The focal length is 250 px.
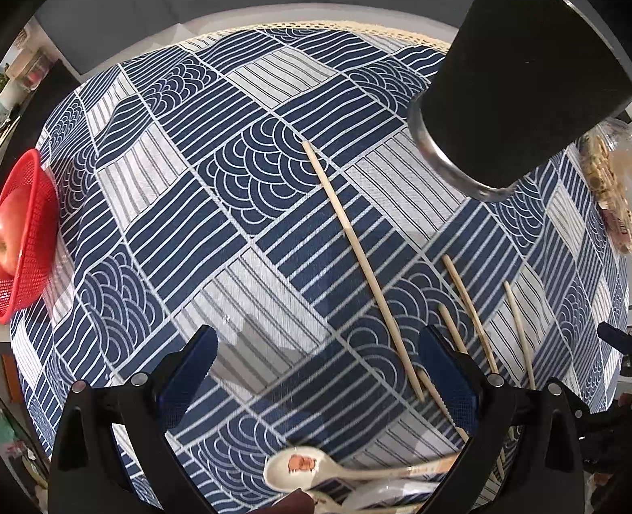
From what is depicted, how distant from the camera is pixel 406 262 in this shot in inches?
6.02

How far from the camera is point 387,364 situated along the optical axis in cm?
14.3

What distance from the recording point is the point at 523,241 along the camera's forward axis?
0.159 m

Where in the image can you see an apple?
(6, 233)

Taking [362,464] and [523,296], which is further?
[523,296]

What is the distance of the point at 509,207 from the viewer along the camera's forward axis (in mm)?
163

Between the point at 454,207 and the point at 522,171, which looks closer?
the point at 522,171

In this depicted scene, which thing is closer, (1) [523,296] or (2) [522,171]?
(2) [522,171]

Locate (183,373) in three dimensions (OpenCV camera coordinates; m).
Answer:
(-0.049, 0.043, 0.076)

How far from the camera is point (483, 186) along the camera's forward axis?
15.1 centimetres

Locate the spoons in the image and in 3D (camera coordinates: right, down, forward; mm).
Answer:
(295, 465), at (-14, 143, 126)

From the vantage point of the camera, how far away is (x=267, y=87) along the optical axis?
172 mm

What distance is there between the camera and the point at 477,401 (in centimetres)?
5.7

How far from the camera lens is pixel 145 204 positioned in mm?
153

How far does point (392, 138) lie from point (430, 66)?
0.427 ft

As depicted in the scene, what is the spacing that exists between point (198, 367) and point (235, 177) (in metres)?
0.123

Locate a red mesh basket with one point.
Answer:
(30, 188)

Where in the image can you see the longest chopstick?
[359, 258]

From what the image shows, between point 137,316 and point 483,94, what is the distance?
0.259 meters

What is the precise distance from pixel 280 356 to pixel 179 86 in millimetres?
252

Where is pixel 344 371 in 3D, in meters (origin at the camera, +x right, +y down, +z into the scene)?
(0.017, 0.070, 0.142)
